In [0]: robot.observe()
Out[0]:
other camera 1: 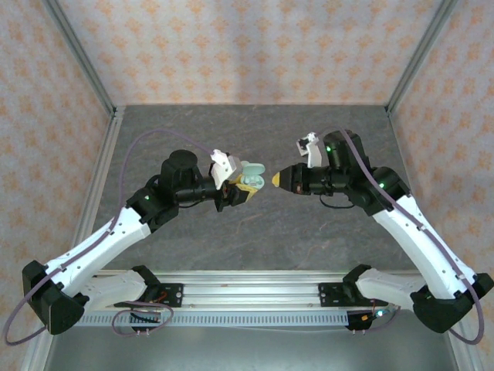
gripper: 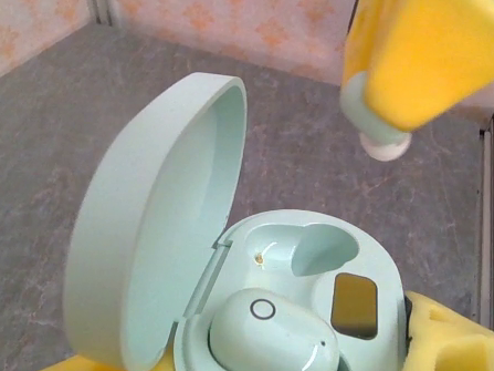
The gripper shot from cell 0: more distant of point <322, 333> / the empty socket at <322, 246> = the empty socket at <322, 246>
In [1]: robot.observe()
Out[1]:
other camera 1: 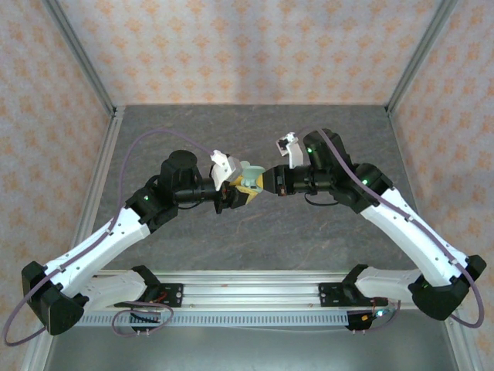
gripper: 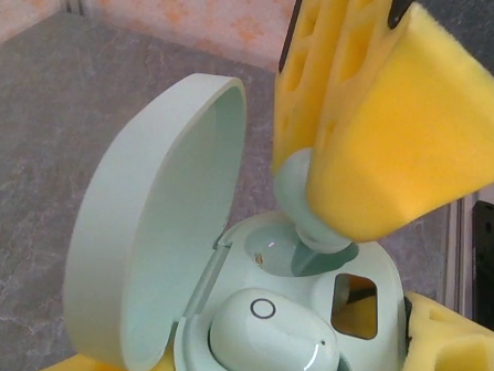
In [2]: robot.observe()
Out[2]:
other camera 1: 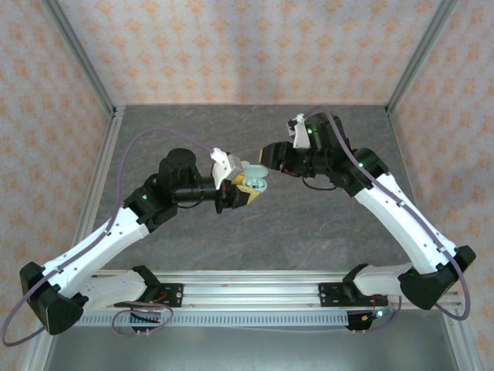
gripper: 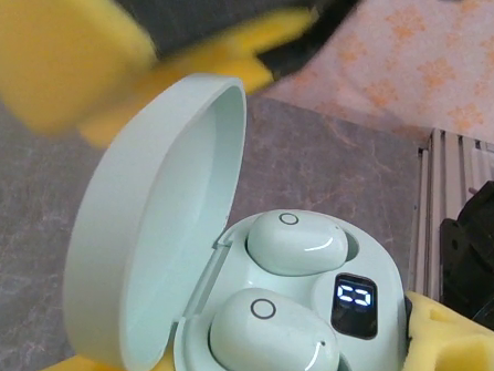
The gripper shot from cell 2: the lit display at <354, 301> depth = 3.1 in
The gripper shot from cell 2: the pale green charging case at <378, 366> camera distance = 2.7 in
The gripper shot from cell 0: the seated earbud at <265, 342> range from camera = 2.6 in
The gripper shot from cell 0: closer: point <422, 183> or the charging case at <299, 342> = the charging case at <299, 342>
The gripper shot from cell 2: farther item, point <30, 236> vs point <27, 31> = point <30, 236>
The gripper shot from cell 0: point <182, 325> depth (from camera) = 3.0 in
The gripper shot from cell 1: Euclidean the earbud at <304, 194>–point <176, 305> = 1.2 in
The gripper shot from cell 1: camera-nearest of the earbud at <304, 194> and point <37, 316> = the earbud at <304, 194>
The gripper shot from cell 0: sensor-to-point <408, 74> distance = 3.8 in
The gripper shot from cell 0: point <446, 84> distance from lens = 3.8 in
